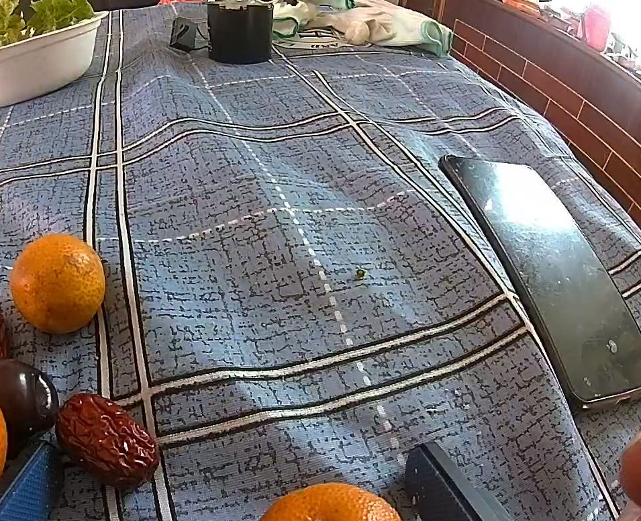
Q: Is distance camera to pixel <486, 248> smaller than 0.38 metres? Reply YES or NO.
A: YES
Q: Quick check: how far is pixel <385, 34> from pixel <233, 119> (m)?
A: 0.265
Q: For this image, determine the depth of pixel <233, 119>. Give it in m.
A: 0.236
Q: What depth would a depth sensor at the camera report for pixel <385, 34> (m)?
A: 0.402
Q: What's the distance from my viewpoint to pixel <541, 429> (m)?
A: 0.118
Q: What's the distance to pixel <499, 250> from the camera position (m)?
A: 0.181
